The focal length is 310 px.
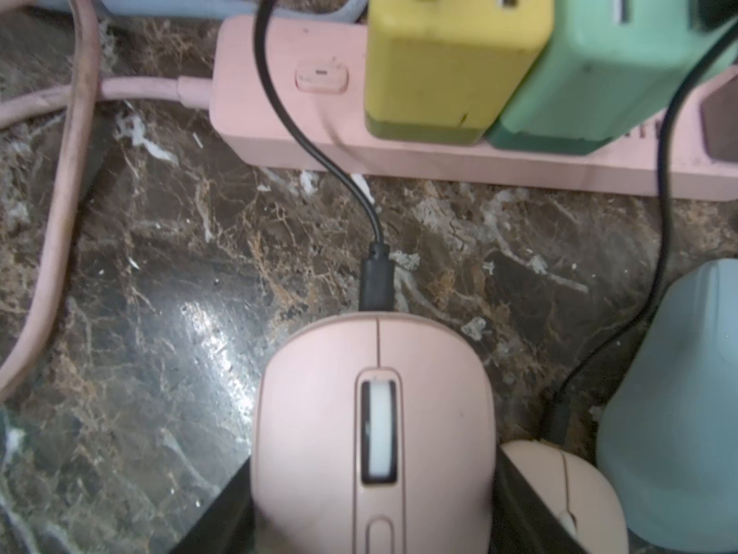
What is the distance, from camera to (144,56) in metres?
0.137

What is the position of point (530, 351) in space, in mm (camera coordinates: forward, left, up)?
(131, -69, -29)

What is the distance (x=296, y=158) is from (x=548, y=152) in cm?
9.2

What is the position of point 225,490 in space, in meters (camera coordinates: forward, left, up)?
(0.071, 0.032, -0.045)

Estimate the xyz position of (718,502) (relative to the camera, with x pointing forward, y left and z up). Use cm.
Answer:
(10.0, -11.5, -6.9)

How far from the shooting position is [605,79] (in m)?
0.071

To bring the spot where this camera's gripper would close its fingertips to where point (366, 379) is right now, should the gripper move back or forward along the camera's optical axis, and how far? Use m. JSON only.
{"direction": "back", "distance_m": 0.028}

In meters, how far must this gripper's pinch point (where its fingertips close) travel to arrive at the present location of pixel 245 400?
0.059

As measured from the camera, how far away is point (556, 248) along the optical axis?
0.136 metres

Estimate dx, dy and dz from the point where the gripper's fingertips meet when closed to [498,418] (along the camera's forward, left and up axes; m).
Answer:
(0.032, -0.051, -0.005)

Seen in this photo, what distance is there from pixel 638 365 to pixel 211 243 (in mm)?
183

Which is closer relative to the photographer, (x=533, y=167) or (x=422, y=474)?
(x=422, y=474)

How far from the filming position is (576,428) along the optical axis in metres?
0.129

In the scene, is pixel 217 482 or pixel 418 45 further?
pixel 217 482

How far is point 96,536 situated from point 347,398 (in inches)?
4.92

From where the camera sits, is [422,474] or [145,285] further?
[145,285]

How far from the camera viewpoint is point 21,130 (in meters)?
0.131

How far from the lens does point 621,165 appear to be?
113mm

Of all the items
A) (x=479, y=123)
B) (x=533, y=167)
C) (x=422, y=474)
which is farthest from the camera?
(x=533, y=167)

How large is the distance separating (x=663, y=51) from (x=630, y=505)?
0.448ft

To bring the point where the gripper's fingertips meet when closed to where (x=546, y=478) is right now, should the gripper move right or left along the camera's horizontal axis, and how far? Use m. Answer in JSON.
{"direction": "right", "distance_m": 0.061}

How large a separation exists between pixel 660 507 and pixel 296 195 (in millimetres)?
174

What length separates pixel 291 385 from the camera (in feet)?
0.230

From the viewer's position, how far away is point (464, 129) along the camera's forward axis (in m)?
0.099

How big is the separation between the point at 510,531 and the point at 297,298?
97 millimetres

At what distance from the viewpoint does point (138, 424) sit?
121 mm

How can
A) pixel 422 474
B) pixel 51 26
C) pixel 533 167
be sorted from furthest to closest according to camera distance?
pixel 51 26, pixel 533 167, pixel 422 474
